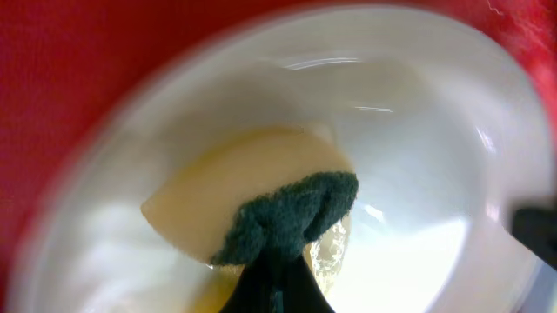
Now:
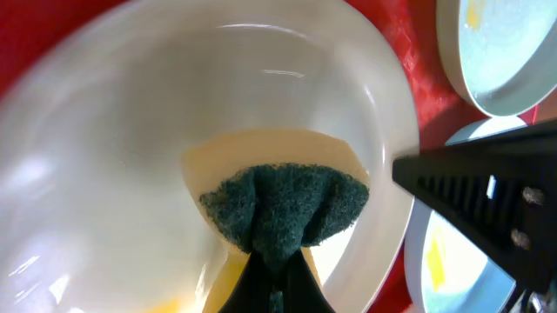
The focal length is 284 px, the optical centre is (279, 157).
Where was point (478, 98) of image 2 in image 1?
out of view
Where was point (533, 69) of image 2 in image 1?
out of view
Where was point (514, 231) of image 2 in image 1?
out of view
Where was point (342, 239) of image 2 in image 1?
[431, 291]
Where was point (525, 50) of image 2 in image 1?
out of view
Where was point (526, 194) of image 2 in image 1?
out of view
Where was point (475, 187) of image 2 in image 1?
out of view
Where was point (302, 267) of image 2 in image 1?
on the gripper
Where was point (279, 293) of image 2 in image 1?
on the gripper
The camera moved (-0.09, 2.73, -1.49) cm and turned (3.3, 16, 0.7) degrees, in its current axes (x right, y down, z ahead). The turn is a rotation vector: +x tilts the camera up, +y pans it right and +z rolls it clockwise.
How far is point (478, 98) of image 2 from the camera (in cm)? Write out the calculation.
Same point in image 1: out of view, so can't triangulate
Estimated depth ≈ 20.3 cm
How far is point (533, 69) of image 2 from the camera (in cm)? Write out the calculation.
Same point in image 1: out of view, so can't triangulate
Estimated depth ≈ 22.4 cm
